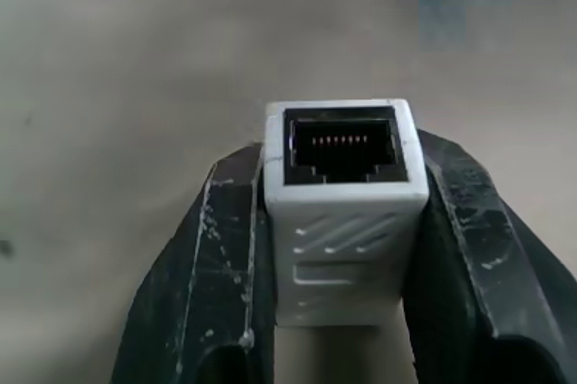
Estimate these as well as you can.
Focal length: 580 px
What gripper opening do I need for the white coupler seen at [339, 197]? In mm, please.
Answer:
About 20 mm.
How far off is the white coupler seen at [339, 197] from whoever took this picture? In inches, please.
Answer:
About 2.9 in.
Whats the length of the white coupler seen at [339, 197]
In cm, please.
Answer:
About 3.4 cm.
